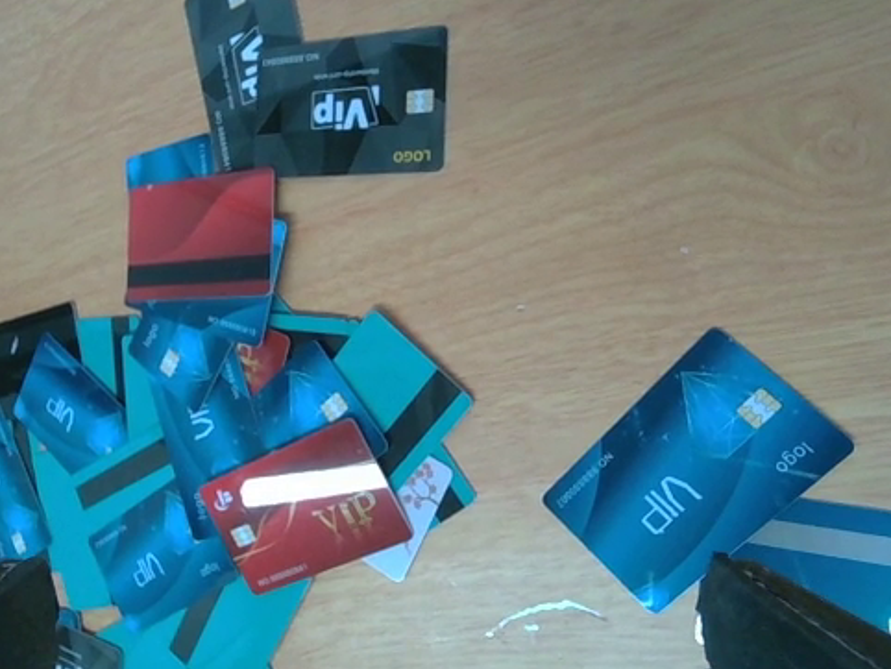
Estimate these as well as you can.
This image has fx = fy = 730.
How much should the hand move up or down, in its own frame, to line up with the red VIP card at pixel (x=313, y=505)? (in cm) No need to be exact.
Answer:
12 cm down
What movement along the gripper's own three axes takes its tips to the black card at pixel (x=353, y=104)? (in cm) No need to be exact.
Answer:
1 cm to the left, 3 cm up and 23 cm forward
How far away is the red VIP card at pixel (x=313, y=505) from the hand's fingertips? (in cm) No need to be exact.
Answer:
21 cm
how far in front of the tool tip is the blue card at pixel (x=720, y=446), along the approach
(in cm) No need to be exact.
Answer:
12 cm
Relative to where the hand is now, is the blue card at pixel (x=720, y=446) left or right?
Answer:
right
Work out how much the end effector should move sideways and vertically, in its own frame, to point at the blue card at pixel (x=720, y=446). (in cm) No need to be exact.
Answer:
11 cm to the right and 6 cm down
